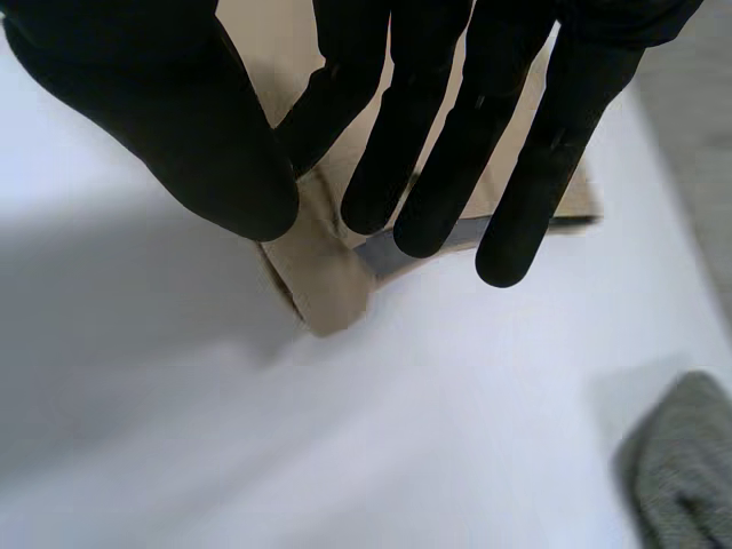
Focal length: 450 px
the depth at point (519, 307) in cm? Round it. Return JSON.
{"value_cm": 33}
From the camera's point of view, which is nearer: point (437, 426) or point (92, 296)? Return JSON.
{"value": "point (92, 296)"}
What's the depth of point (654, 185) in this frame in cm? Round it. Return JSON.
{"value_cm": 60}
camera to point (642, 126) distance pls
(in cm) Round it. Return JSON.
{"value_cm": 60}
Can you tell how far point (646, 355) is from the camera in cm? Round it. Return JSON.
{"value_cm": 45}
